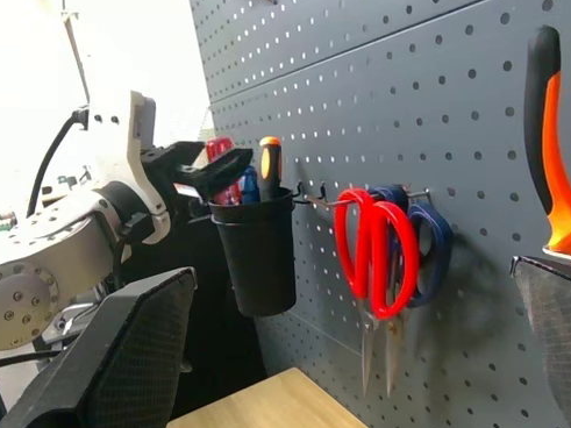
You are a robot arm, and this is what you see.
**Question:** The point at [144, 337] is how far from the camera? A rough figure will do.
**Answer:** roughly 3 inches

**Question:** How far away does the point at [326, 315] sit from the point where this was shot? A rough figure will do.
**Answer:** roughly 22 inches

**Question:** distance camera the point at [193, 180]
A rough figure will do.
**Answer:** roughly 15 inches

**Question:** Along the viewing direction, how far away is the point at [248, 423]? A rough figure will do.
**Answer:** roughly 21 inches

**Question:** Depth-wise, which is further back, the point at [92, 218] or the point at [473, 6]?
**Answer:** the point at [92, 218]

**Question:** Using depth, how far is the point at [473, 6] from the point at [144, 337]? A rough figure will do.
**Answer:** roughly 10 inches

